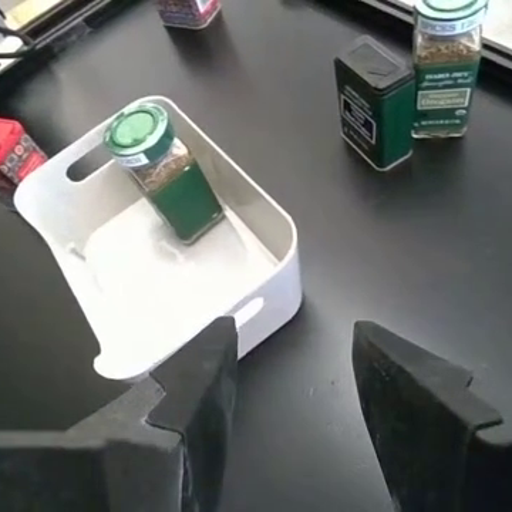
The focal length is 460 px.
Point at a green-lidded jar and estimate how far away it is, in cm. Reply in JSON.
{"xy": [147, 148], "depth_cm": 28.5}
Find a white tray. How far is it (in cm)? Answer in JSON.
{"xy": [155, 286], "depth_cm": 35.9}
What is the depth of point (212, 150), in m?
0.31
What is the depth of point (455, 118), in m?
0.35
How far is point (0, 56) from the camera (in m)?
0.56
